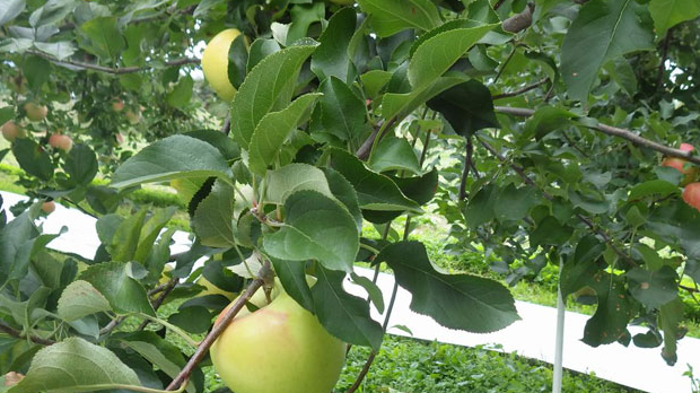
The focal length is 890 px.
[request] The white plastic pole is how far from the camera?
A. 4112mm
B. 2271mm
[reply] B
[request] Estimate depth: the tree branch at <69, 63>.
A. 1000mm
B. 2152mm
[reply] A
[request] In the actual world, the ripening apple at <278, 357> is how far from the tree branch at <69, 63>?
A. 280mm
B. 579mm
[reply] B
